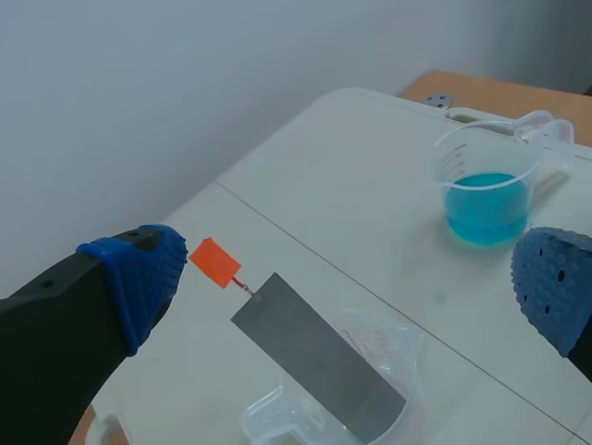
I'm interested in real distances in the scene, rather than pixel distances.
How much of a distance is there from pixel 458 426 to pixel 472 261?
0.15m

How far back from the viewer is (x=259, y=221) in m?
0.53

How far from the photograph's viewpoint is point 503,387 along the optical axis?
0.30m

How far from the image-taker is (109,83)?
2.095 feet

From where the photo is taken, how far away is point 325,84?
2.887 ft

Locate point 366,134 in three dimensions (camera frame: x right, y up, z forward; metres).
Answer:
(0.098, 0.121, 0.582)

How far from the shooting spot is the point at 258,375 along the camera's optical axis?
0.38 metres

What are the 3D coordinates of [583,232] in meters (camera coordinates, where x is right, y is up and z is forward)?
(0.258, -0.009, 0.365)

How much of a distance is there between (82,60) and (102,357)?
63.7 centimetres

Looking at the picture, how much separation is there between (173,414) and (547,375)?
0.31 meters

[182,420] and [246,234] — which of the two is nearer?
[182,420]

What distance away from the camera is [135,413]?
1.306 feet

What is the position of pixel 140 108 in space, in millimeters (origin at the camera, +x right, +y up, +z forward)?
(-247, 181, 680)

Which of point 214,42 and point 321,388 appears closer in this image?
point 321,388

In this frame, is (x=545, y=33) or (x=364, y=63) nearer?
(x=364, y=63)

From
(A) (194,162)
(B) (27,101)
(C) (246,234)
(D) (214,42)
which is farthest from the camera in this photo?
(A) (194,162)

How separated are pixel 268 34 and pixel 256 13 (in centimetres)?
4.2

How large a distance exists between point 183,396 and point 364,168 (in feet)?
1.09

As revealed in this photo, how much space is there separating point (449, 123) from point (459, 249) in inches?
8.24

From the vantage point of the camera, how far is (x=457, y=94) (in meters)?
0.96

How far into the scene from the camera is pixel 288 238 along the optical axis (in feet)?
1.61

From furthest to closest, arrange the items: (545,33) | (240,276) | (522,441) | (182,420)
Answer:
1. (545,33)
2. (240,276)
3. (182,420)
4. (522,441)

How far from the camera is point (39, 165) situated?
2.043 ft
